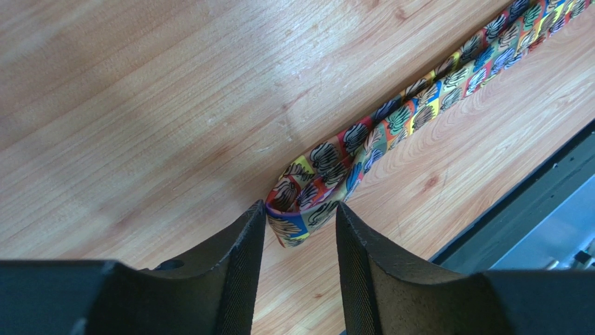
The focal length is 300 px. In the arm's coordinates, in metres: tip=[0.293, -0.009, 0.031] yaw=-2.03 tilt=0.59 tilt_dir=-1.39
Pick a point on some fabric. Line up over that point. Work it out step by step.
Fabric: at (321, 178)
Where the gripper would land: (289, 196)
Error right in the picture ~ 0.021 m
Error up in the picture ~ 0.003 m
Picture right, in the arm's axes = (cos(yaw), sin(yaw)) = (cos(-2.03), sin(-2.03)) = (-0.443, -0.896)
Picture up, in the arm's axes = (-sin(yaw), cos(yaw)) = (0.896, -0.443)
Move = error right * picture right + error up * picture up = 0.021 * (-0.443, -0.896) + 0.003 * (0.896, -0.443) = (-0.007, -0.020) m
New position = tip + move = (0.293, -0.009) + (-0.007, -0.020) = (0.286, -0.029) m
Length of the move = sqrt((-0.007)**2 + (-0.020)**2) = 0.021 m
Lined up already (within 0.02 m)? 0.021 >= 0.02, so no
